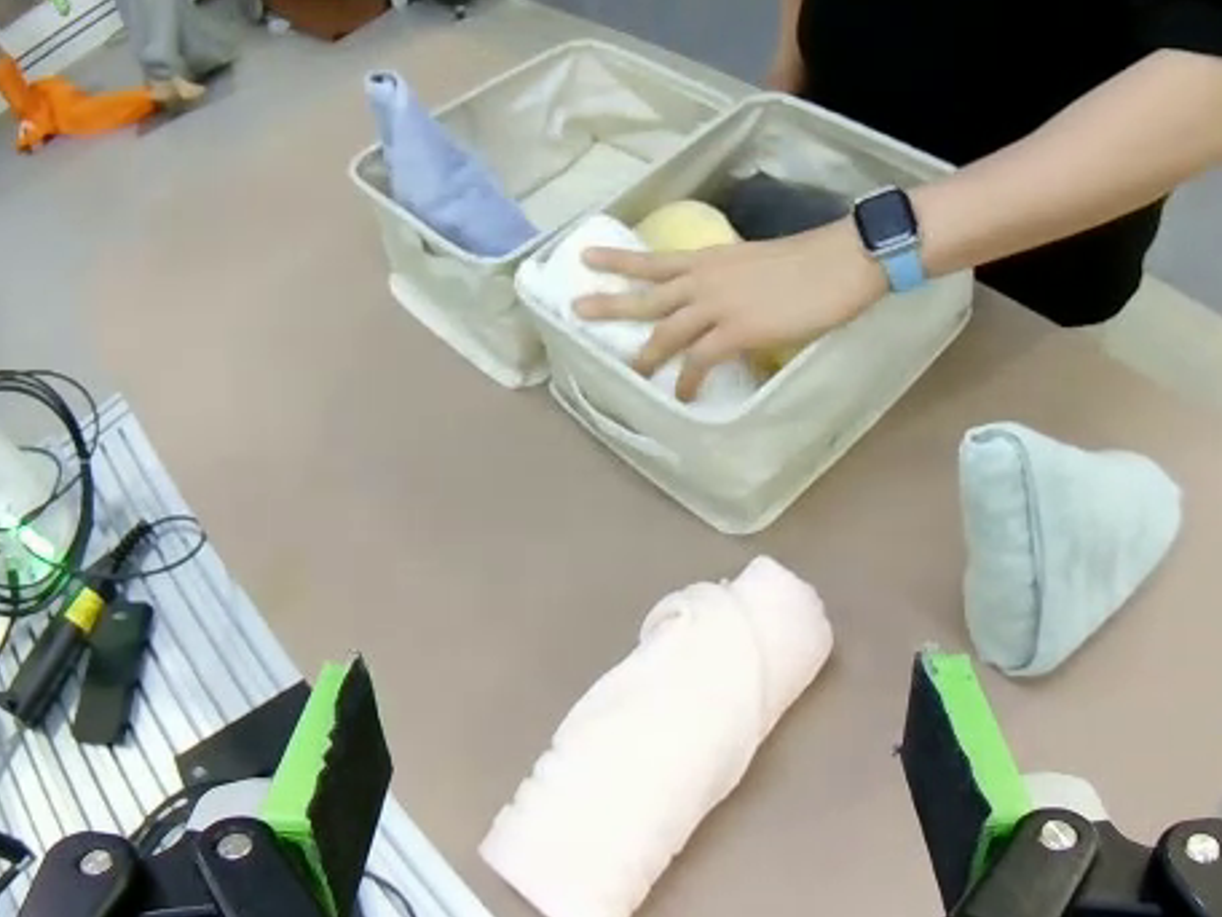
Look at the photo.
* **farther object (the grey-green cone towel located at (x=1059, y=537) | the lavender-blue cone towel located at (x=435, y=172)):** the lavender-blue cone towel
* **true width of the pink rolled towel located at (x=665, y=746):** 9.8 cm
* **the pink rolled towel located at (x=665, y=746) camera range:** 49.9 cm
